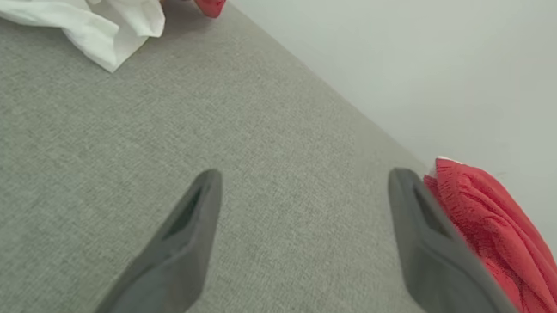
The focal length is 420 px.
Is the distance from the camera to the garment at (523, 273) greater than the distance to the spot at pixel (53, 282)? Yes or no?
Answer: Yes.
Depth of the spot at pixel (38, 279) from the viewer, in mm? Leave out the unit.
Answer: 157
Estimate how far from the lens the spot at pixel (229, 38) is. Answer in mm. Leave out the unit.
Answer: 351
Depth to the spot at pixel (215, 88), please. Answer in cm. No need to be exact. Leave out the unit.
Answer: 29
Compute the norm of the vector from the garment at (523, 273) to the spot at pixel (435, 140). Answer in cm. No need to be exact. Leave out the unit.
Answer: 37
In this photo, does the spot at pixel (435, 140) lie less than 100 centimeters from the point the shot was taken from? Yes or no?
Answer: Yes.
